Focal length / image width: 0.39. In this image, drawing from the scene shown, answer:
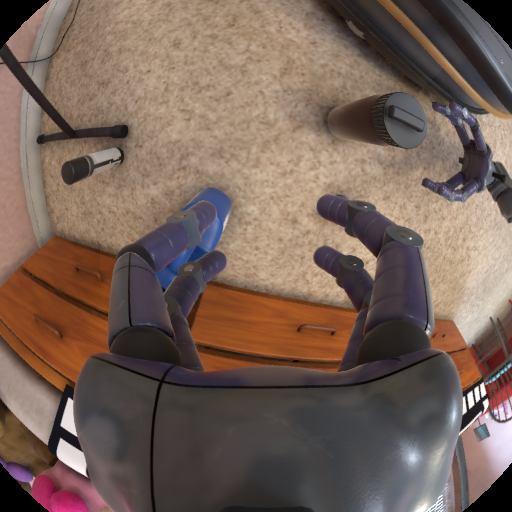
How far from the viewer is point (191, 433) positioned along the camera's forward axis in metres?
0.02

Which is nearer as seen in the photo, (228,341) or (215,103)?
(215,103)

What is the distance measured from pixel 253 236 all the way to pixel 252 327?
21.4cm

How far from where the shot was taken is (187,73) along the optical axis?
10.18 inches

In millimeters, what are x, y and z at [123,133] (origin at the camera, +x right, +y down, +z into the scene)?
(-291, -269, 308)

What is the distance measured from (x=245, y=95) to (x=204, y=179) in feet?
0.65

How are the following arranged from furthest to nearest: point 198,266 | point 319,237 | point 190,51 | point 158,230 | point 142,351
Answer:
point 319,237, point 190,51, point 198,266, point 158,230, point 142,351

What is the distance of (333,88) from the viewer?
0.27m

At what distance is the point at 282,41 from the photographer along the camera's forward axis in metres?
0.22

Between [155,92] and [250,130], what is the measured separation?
0.753 ft

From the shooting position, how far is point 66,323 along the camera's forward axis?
27.9cm

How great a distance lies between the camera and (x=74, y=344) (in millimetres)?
256

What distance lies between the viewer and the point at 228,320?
440 mm

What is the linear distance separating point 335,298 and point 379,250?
54.0 cm

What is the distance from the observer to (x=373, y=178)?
0.37 m

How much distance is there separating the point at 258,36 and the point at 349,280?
0.45 meters

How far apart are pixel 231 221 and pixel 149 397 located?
0.44 m

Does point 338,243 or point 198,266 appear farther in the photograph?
point 338,243

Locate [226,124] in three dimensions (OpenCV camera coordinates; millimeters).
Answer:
(-58, -257, 326)

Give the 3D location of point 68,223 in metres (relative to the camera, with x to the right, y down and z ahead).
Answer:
(-0.644, -0.112, 0.458)

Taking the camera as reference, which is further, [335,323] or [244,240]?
[335,323]

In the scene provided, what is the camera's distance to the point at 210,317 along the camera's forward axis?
17.04 inches

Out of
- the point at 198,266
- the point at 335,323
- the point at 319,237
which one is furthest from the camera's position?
the point at 335,323
